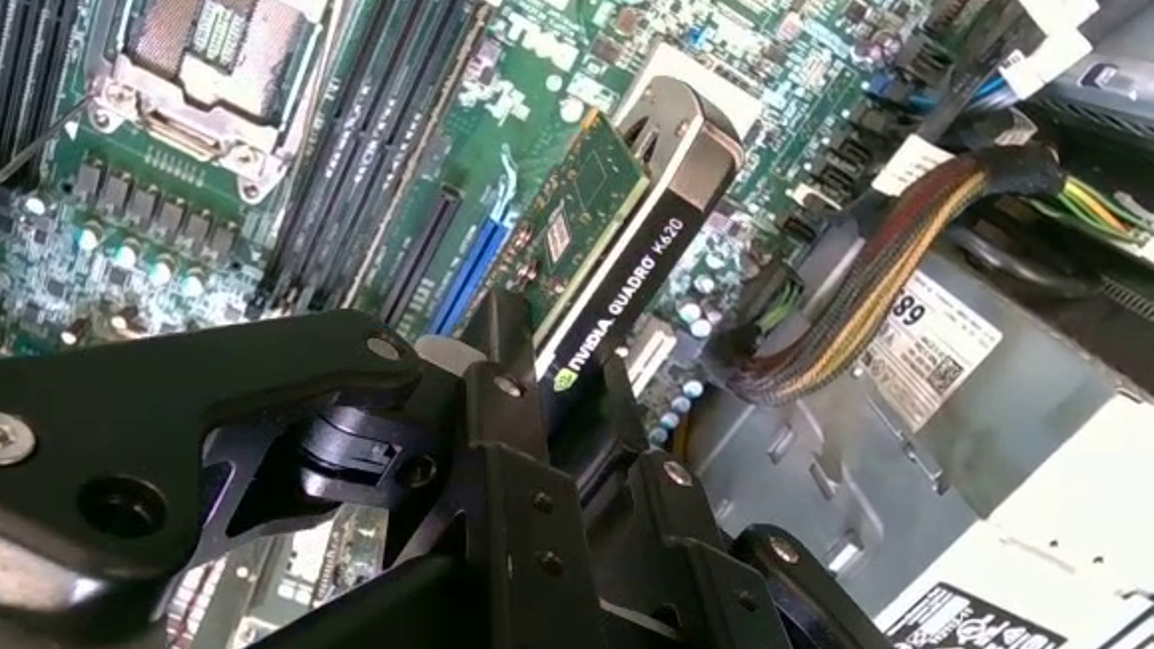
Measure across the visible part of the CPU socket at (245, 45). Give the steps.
Physical size ≈ 7.2 cm
Opposite edges: (122, 1), (329, 75)
Apparent size = √((329 - 122)² + (75 - 1)²) = 220 px
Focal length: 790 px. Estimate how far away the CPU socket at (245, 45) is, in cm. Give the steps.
Distance from the camera = focal length × physical size / apparent size = 790 × 7.2 / 220 = 25.9 cm
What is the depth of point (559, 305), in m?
0.135
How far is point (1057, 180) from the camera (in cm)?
23.7
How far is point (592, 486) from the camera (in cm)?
13.2
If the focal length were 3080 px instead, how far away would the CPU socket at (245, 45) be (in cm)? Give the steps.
Distance from the camera = focal length × physical size / apparent size = 3080 × 7.2 / 220 = 100.8 cm
